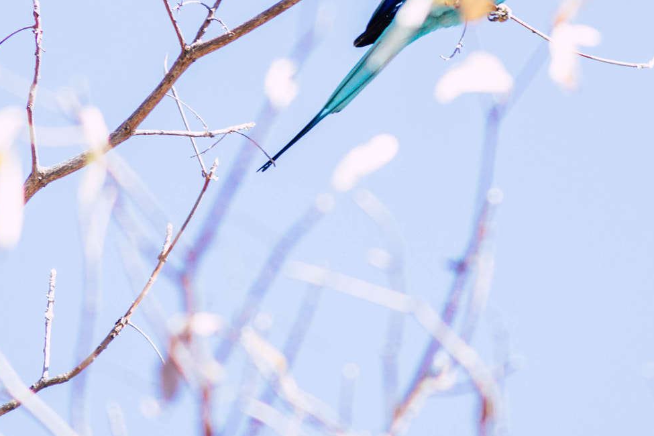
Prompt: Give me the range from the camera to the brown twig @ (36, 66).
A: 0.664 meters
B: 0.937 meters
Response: B

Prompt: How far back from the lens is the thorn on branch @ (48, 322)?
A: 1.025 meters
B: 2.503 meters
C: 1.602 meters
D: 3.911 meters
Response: A

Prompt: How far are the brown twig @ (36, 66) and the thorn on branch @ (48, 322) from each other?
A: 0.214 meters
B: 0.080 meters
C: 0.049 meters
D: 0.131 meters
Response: A

